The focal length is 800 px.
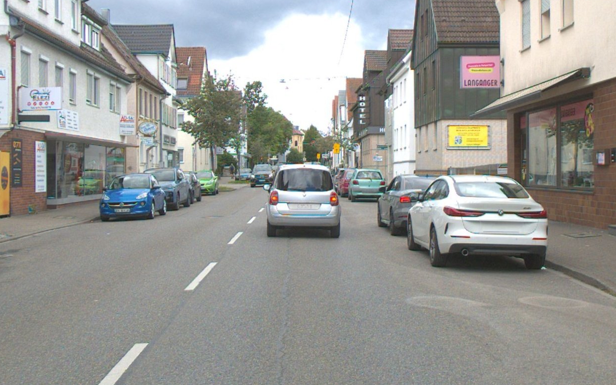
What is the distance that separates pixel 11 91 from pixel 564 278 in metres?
19.6

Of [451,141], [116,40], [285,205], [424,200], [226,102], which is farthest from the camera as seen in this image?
[226,102]

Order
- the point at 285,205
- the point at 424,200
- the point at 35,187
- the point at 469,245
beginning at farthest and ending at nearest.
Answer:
the point at 35,187
the point at 285,205
the point at 424,200
the point at 469,245

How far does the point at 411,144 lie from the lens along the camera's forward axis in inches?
1898

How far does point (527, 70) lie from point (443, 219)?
11831 millimetres

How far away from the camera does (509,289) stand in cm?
1057

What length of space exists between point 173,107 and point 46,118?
3328cm

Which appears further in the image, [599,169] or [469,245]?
[599,169]

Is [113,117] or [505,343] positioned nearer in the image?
[505,343]

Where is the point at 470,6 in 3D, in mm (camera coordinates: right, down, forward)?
(7896, -8598, 38483)

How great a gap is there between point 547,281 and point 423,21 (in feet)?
107

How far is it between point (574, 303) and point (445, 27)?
29.4m

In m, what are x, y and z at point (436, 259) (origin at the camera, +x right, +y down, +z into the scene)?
(2.04, 1.01, 12.77)

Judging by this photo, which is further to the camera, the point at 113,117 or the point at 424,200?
the point at 113,117

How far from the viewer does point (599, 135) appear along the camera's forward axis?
1801 centimetres

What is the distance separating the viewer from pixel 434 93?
1547 inches

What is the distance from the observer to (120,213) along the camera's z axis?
25.7m

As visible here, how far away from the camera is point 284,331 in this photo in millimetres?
7676

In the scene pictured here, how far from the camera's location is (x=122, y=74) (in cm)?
4102

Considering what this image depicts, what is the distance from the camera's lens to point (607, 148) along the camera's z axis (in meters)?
17.2

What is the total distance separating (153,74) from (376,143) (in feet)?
84.5

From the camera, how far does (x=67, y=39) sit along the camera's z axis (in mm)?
31850

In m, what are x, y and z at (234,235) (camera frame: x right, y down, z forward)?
(-1.68, 0.93, 18.50)
